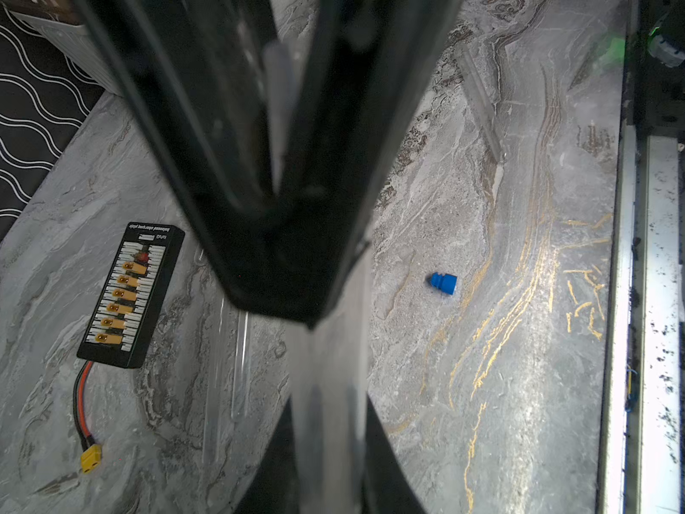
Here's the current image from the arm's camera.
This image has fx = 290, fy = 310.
distance camera the point at (x=463, y=400) -> The camera's distance to the point at (x=463, y=400) comes out to 23.5 cm.
So how far away from us is the black board at (x=132, y=297) in this picture? -> The estimated depth of the black board at (x=132, y=297) from the camera is 30.2 cm.
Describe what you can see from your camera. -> A dark gripper part fills the middle of the view above a grey, marble-patterned surface with gold veins. On the left is a black board with rows of connectors and a cable ending in a yellow plug, and a small blue piece lies right of centre. A metal rail runs down the right side, and a dark fabric with wavy white lines shows at the upper left.
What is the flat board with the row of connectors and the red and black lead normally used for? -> Charging several batteries at once
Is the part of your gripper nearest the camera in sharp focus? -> No, the dark gripper part close to the lens is blurry, while the surface behind it is clearer.
